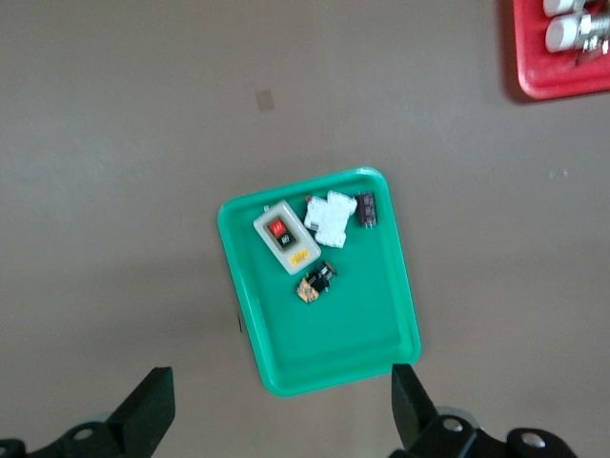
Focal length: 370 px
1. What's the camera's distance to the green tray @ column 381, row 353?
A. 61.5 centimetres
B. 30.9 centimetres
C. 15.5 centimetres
A
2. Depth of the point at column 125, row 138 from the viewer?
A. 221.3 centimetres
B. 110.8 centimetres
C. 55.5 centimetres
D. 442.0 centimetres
C
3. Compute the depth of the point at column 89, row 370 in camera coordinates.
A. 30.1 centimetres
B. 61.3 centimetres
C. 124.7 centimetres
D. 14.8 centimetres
B
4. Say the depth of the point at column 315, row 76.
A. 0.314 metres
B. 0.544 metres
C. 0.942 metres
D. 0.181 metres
B
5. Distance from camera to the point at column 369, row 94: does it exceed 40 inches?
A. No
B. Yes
A
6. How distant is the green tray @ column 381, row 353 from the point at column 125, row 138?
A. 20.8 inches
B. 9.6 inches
A
